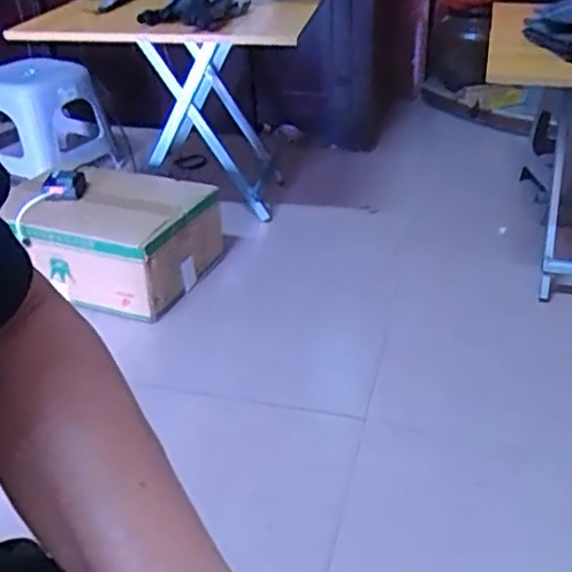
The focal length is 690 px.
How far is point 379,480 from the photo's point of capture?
1.267 meters

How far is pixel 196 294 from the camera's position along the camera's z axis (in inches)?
68.62

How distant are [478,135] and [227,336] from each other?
1.167 m

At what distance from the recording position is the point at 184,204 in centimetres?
141.0

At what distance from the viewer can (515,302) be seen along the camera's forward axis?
1.476 meters

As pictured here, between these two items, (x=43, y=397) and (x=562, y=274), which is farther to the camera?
(x=562, y=274)

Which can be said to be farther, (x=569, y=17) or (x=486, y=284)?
(x=486, y=284)

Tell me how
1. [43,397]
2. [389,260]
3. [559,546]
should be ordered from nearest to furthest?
[43,397]
[559,546]
[389,260]

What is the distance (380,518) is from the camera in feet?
4.062

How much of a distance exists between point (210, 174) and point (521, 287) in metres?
0.901

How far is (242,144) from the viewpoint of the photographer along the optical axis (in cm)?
184.7

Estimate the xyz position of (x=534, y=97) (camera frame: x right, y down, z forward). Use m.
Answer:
(0.752, -0.572, 2.025)

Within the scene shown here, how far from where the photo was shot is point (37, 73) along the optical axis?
1804mm

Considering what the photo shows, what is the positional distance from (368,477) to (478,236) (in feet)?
2.339

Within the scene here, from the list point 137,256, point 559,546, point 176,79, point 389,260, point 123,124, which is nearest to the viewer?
point 559,546

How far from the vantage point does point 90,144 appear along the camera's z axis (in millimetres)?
2023

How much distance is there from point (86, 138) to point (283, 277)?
2.495 ft

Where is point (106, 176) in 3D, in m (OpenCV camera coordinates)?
(-0.395, -0.242, 1.539)

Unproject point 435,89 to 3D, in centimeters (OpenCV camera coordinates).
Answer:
(53.3, -70.2, 240.3)

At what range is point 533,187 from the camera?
5.809 feet

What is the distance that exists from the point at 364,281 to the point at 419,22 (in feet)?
3.713

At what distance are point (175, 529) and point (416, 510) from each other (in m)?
0.994

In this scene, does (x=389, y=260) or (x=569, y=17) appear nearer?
(x=569, y=17)
